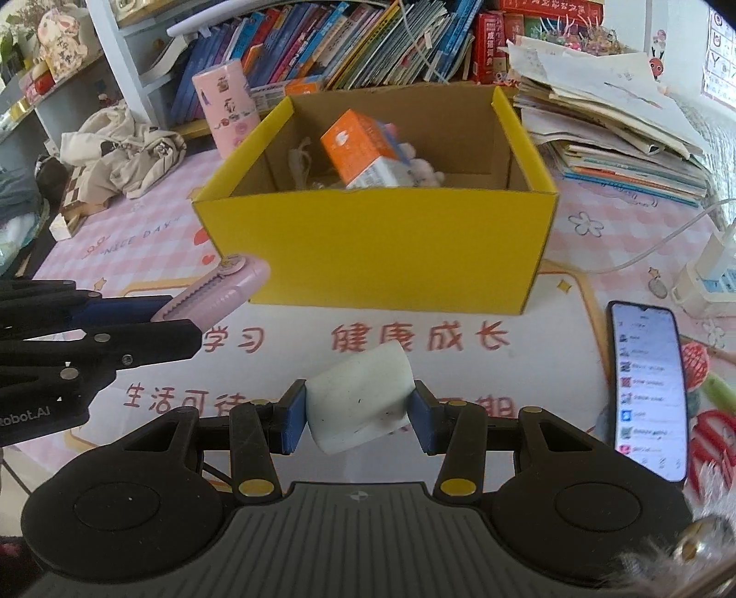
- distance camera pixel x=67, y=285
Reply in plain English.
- The depth of pixel x=67, y=285 is 13.7cm.
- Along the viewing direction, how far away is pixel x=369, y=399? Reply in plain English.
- In camera coordinates, pixel x=369, y=399 has a depth of 13.4cm.
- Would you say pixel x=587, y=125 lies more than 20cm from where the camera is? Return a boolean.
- True
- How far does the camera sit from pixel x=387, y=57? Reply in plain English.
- The scene depth at pixel x=387, y=57 is 48.2cm.
